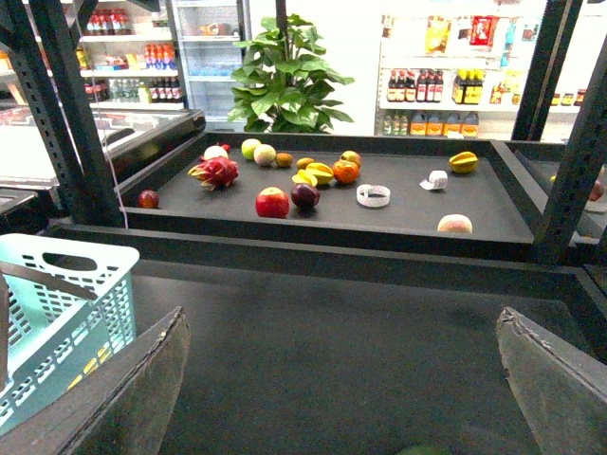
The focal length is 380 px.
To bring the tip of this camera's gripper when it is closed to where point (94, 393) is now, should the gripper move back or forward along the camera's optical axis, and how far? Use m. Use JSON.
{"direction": "back", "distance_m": 0.031}

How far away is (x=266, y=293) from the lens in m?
0.808

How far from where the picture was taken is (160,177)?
128.8 cm

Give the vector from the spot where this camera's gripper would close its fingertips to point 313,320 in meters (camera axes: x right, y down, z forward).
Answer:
(0.011, 0.150, 0.633)

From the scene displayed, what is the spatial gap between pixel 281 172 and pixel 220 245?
1.955 feet

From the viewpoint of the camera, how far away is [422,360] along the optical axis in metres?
0.646

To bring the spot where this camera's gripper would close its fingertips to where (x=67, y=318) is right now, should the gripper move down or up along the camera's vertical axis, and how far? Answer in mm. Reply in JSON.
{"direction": "down", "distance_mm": 84}

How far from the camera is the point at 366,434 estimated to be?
539mm

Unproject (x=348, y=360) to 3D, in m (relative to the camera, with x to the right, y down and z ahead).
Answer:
(0.077, 0.222, 0.652)

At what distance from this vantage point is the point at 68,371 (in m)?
0.491

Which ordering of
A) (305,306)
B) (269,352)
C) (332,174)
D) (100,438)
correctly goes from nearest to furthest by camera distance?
(100,438) < (269,352) < (305,306) < (332,174)

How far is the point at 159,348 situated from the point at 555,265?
875 millimetres

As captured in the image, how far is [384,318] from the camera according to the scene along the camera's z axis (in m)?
0.733

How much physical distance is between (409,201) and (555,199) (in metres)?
0.470

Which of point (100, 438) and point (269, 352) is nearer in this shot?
point (100, 438)

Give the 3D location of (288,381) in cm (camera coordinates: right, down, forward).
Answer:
(-2.5, 24.6, 61.9)

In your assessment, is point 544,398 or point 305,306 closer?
point 544,398

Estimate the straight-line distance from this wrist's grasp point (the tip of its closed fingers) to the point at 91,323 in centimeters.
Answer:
53.4

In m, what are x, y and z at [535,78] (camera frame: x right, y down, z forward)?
(1.033, -0.688, 1.669)

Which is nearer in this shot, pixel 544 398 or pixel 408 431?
pixel 544 398

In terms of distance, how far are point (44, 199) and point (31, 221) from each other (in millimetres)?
66

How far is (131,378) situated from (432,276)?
786 mm

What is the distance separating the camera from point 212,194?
1.241 metres

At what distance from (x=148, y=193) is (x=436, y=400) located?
0.909m

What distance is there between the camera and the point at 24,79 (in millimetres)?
773

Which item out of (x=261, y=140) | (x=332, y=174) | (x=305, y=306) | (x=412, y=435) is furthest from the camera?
(x=261, y=140)

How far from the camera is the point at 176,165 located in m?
1.404
